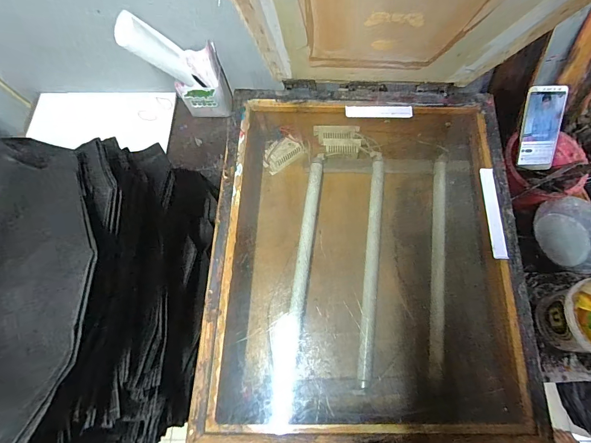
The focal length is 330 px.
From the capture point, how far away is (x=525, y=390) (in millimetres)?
441

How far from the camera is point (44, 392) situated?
0.316 m

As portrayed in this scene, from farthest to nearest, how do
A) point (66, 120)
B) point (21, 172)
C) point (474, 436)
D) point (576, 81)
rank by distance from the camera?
point (66, 120) → point (576, 81) → point (21, 172) → point (474, 436)

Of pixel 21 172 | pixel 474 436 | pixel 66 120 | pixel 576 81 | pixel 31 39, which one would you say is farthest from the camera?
pixel 66 120

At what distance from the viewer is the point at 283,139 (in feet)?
2.400

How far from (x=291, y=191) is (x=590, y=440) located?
1.331m

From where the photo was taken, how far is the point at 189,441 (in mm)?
470

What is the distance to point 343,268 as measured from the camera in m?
0.647

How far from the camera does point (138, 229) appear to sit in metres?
0.455

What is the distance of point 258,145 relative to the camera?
739 millimetres

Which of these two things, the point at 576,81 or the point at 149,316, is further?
the point at 576,81

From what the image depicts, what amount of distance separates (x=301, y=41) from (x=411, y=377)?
54.1 cm

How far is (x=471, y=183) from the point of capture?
667mm

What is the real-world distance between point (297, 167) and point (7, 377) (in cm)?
54.5

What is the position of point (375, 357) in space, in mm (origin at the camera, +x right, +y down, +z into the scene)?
(139, 234, 562)

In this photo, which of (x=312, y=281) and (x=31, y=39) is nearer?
(x=312, y=281)

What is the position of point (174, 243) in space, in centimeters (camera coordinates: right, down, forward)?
(-18.4, 3.3, 53.8)

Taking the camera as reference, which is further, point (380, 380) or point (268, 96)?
point (268, 96)

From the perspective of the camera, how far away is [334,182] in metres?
0.719

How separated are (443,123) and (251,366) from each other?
2.040 feet

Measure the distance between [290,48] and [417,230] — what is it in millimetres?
405

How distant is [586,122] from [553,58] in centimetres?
15.6

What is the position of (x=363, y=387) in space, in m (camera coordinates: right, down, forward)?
(0.113, 0.274, 0.540)
